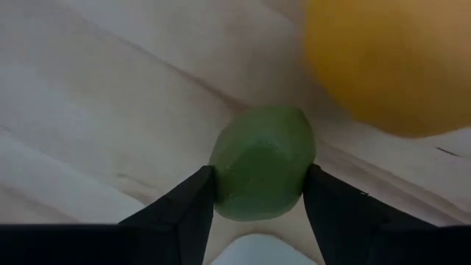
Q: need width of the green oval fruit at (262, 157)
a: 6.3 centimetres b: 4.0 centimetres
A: b: 4.0 centimetres
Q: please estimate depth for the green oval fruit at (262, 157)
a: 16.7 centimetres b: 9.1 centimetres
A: b: 9.1 centimetres
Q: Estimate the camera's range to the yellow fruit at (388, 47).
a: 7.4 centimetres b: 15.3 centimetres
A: a: 7.4 centimetres
